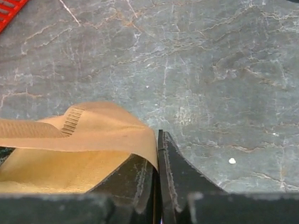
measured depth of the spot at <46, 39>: 45.7 centimeters
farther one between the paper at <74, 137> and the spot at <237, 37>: the spot at <237, 37>
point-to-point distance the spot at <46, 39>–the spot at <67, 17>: 4.8 centimeters
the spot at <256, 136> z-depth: 33.3 centimeters
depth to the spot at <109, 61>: 41.2 centimeters
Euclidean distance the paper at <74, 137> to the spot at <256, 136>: 24.0 centimeters
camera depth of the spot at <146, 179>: 9.0 centimeters
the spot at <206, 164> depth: 35.4 centimeters
